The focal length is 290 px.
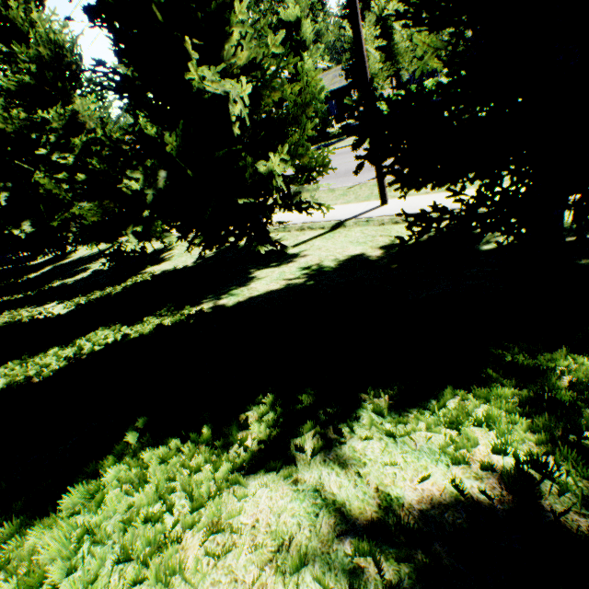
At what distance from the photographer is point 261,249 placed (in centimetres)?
575

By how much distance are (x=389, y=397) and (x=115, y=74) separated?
7651 mm

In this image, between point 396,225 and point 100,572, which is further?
point 396,225

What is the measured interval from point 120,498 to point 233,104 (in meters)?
5.52

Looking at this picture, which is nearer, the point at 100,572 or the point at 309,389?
the point at 100,572

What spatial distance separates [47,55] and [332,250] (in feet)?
29.0

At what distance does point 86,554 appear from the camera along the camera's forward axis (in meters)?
1.44

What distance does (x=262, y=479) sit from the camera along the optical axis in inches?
64.8

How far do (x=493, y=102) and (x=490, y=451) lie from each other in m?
2.88

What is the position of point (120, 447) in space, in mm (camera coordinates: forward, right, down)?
(1882, -1114, 979)

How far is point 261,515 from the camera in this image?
1517 mm

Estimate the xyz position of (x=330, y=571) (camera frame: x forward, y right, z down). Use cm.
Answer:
(121, 15, 114)

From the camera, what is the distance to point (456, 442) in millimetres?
1736

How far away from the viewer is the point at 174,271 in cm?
899

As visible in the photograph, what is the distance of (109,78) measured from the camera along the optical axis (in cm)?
522

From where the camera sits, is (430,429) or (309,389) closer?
(430,429)

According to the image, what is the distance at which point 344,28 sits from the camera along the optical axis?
5984cm

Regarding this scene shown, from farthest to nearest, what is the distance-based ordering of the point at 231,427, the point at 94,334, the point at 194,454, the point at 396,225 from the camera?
the point at 396,225 > the point at 94,334 > the point at 231,427 > the point at 194,454

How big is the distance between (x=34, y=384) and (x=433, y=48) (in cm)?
799

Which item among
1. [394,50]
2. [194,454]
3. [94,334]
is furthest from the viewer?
[394,50]

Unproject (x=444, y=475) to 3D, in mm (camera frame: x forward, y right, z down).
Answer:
(1590, 807, 976)

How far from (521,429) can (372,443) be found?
85cm

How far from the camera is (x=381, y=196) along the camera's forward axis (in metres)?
7.77
